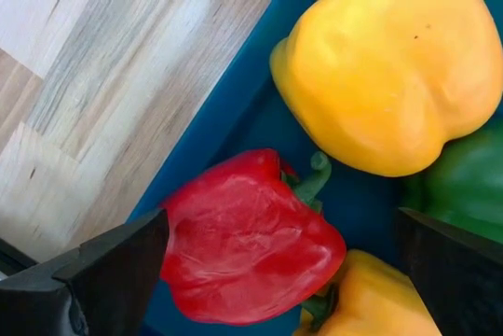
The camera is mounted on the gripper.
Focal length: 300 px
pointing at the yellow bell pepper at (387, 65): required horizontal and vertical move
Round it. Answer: Right 0.04 m, up 0.05 m
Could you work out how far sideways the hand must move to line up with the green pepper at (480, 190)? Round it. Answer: Right 0.08 m
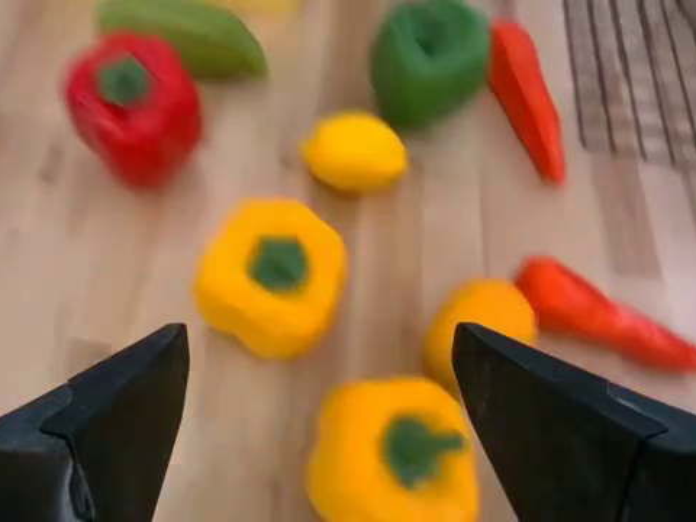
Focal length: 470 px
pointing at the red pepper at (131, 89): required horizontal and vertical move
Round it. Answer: Left 0.09 m, up 0.06 m
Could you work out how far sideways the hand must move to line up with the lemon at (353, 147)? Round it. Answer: Right 0.04 m
